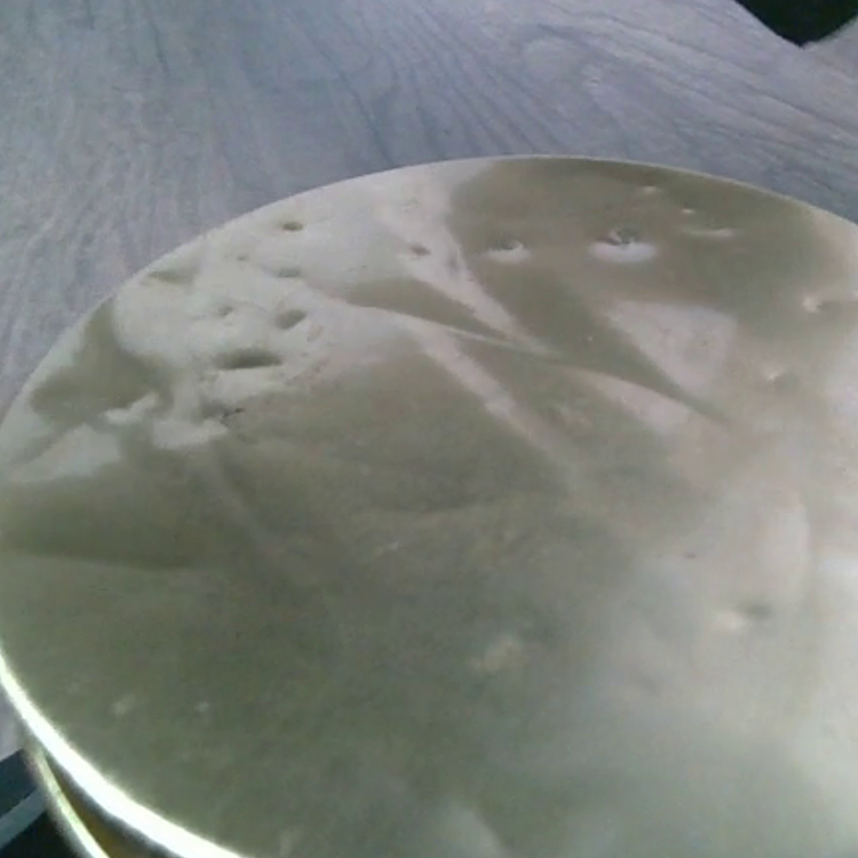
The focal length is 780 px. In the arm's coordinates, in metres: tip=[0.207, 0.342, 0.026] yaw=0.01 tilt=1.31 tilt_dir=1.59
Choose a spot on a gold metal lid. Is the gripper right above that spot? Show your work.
Gold metal lid: at (500, 524)
Spot straight below the gripper: (537, 695)
Gap right in the picture ~ -0.002 m
Gap up in the picture ~ -0.016 m, ignoring height (the point only appears above the landing spot because of the viewpoint)
Picture right, in the arm's axes = (cos(yaw), sin(yaw)) = (cos(0.01), sin(0.01)) = (1.000, 0.010)
Picture up, in the arm's axes = (-sin(yaw), cos(yaw)) = (-0.010, 1.000)
Move = gap right * picture right + gap up * picture up = -0.002 * (1.000, 0.010) + (-0.016) * (-0.010, 1.000) = (-0.002, -0.016) m
Target = tip + move = (0.207, 0.342) + (-0.002, -0.016) = (0.205, 0.326) m
Length of the move = sqrt((-0.002)**2 + (-0.016)**2) = 0.016 m
Lined up (within 0.02 m)? 0.016 < 0.02, so yes
